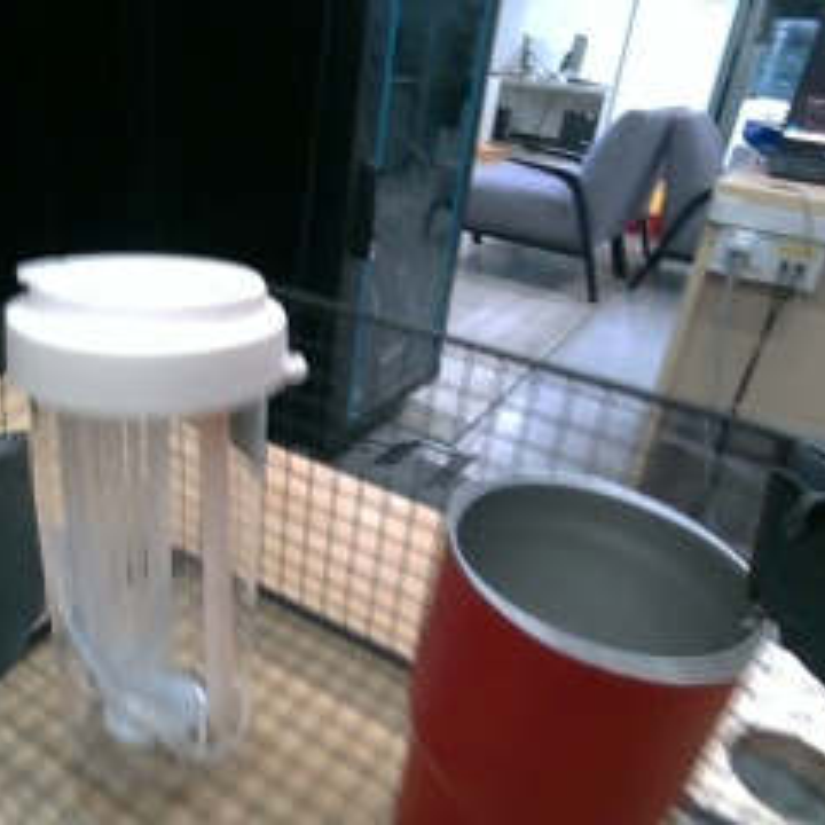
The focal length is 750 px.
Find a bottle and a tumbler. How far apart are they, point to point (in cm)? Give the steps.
Bottle: at (139, 500), depth ~ 21.8 cm
Tumbler: at (565, 685), depth ~ 16.7 cm
Difference in the image plane ~ 11.4 cm
Depth difference = 21.8 - 16.7 = 5.1 cm
Straight-line distance = sqrt(difference in the image plane**2 + depth difference**2) = sqrt(11.4**2 + 5.1**2) = 12.5 cm
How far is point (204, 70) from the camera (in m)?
1.349
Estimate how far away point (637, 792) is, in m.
0.177
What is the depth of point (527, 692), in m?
0.173
